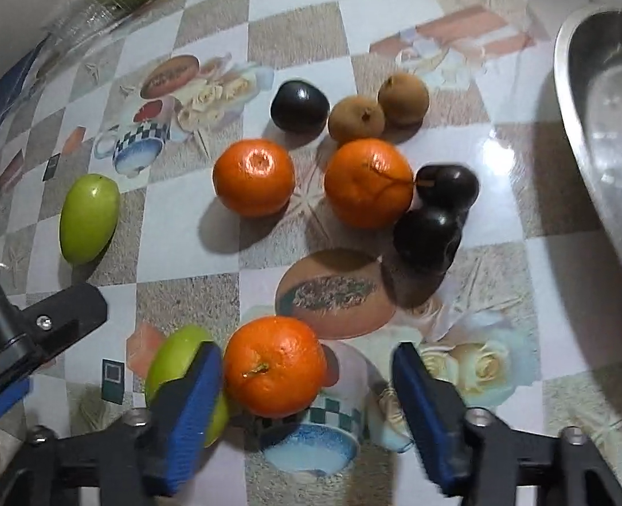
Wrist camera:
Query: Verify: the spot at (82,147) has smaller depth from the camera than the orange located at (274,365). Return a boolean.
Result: false
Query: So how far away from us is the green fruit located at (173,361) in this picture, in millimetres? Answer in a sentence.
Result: In camera coordinates, the green fruit located at (173,361) has a depth of 138 mm.
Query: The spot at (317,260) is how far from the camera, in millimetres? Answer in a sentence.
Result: From the viewpoint of this photo, the spot at (317,260) is 165 mm away.
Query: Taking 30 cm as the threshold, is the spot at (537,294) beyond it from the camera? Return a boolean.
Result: false
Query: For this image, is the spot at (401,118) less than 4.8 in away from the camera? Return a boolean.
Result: false
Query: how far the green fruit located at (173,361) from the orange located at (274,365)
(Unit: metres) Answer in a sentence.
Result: The Euclidean distance from the green fruit located at (173,361) to the orange located at (274,365) measures 0.046 m.
